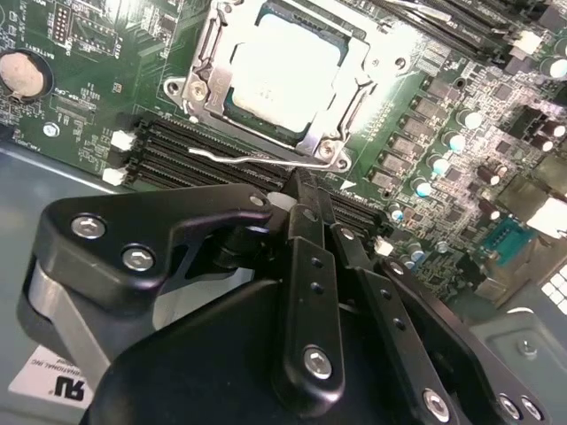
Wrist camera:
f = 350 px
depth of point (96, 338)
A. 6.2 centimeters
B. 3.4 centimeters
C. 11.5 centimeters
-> A.
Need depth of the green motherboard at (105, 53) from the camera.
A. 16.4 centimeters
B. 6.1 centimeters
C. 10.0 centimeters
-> A.
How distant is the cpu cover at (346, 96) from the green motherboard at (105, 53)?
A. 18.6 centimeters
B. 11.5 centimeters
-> B.
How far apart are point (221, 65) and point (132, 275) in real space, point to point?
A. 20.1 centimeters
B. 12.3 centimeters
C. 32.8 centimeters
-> B.
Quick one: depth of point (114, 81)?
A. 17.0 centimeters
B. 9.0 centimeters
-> A.
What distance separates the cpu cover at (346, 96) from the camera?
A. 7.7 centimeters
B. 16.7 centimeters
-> B.
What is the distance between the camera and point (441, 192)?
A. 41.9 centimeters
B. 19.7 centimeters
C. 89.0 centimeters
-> B.
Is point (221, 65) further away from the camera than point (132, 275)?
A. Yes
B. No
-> A.
